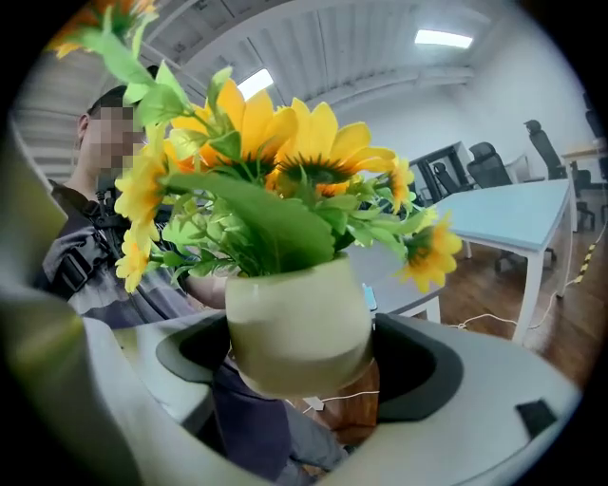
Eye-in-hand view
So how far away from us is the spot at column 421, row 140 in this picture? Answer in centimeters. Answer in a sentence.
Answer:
The range from the camera to the spot at column 421, row 140 is 167.9 cm.
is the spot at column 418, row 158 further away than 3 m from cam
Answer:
No
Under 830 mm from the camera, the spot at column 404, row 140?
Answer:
No
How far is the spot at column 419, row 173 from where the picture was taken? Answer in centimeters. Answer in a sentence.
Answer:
The z-distance from the camera to the spot at column 419, row 173 is 206.5 cm.
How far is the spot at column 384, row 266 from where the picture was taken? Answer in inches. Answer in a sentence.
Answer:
Relative to the camera, the spot at column 384, row 266 sits at a depth of 25.6 in.
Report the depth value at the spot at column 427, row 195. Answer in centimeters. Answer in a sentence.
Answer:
Measured from the camera, the spot at column 427, row 195 is 211.0 cm away.
